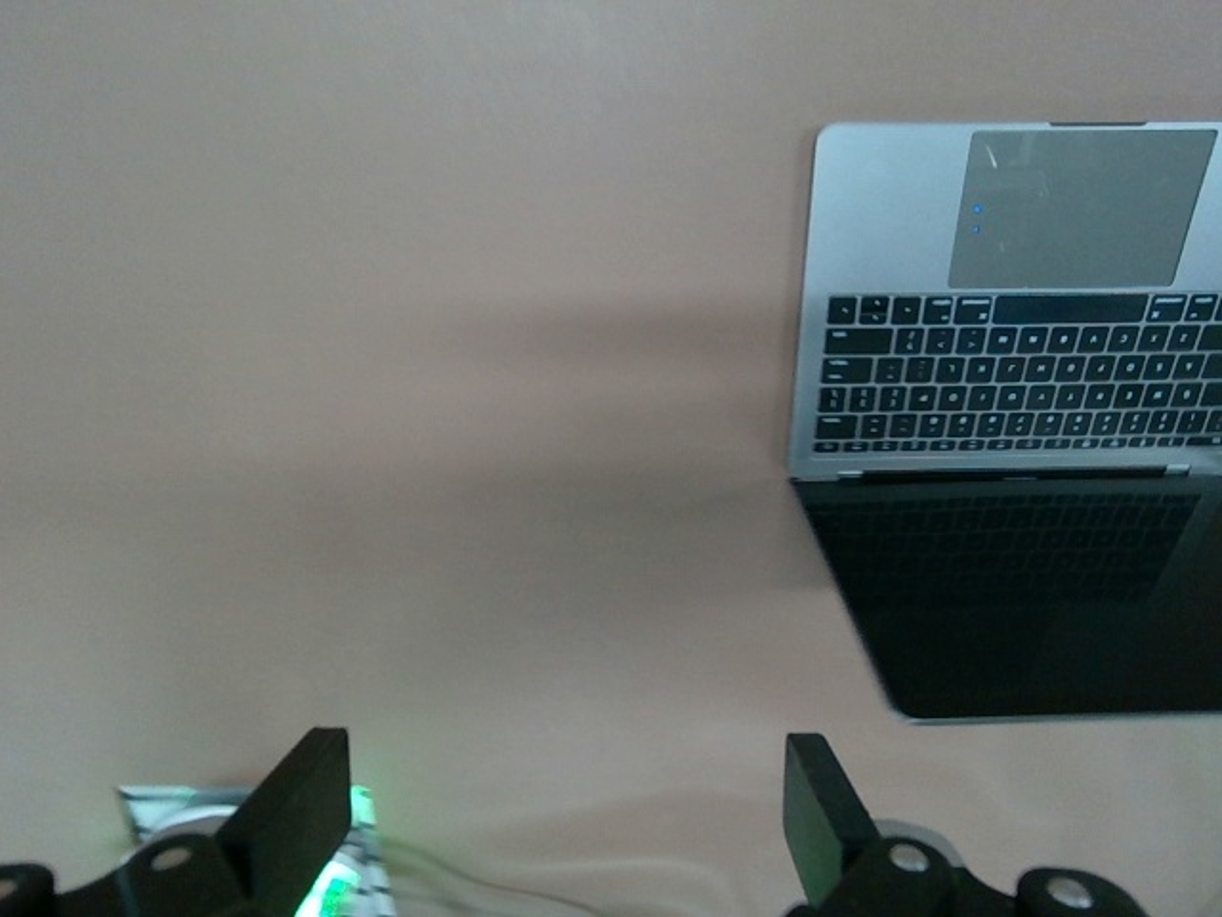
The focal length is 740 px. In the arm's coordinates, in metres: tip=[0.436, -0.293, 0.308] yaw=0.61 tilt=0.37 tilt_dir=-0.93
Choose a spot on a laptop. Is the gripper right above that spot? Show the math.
Laptop: at (1007, 428)
Going straight down, the gripper lands at: (590, 340)
Gap right in the image ≈ 0.264 m
Gap up in the image ≈ -0.062 m
Image right, in the arm's axes = (cos(yaw), sin(yaw)) = (cos(0.61), sin(0.61)) = (0.820, 0.573)
Image up, in the arm's axes = (-sin(yaw), cos(yaw)) = (-0.573, 0.820)
Move = gap right × image right + gap up × image up = 0.264 × (0.820, 0.573) + (-0.062) × (-0.573, 0.820) = (0.252, 0.100) m
Goal = tip + move = (0.436, -0.293) + (0.252, 0.100) = (0.688, -0.193) m
Distance to move = √(0.252² + 0.100²) = 0.271 m
Lined up (within 0.02 m)? 0.271 ≥ 0.02, so no
